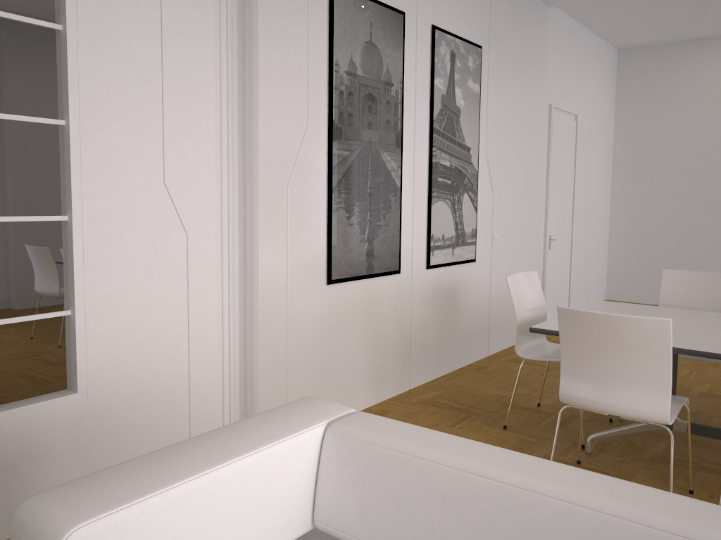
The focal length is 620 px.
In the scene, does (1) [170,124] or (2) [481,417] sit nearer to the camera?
(1) [170,124]

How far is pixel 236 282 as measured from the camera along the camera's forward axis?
11.2ft

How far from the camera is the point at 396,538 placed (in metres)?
1.35

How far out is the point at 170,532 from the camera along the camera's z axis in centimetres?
118

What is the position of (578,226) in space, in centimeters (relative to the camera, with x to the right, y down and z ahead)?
(273, -38, 782)

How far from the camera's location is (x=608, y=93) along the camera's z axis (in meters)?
8.44

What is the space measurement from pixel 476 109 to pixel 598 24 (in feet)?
11.1

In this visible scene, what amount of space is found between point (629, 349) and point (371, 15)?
2.52 meters

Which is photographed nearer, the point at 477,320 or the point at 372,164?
the point at 372,164

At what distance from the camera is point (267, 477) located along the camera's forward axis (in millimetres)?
1375

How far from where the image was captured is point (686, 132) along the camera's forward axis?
8181 mm

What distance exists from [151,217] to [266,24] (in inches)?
46.3

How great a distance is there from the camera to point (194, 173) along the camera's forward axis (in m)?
3.15

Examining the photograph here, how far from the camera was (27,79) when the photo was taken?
252cm

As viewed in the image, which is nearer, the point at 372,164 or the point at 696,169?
the point at 372,164

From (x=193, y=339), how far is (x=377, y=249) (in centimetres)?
142

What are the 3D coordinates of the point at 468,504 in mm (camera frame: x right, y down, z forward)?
(218, 501, 1261)

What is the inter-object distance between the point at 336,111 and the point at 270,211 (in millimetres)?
794

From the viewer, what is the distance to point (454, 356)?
16.8 feet

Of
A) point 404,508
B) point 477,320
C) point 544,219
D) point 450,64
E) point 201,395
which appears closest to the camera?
point 404,508

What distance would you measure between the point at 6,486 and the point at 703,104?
28.0 feet

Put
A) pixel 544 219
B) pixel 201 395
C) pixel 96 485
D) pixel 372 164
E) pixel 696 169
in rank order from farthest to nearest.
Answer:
1. pixel 696 169
2. pixel 544 219
3. pixel 372 164
4. pixel 201 395
5. pixel 96 485

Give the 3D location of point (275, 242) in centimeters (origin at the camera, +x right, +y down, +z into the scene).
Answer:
(-46, -8, 340)
